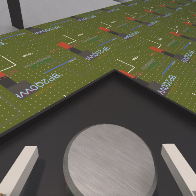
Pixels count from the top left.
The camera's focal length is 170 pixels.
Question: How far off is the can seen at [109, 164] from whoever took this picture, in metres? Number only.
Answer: 0.148

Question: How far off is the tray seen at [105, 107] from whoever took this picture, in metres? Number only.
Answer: 0.249

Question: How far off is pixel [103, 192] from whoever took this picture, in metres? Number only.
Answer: 0.131

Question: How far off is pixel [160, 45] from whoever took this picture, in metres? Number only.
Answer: 0.450

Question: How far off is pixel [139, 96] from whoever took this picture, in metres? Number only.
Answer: 0.278

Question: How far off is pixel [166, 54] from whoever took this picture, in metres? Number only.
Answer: 0.413

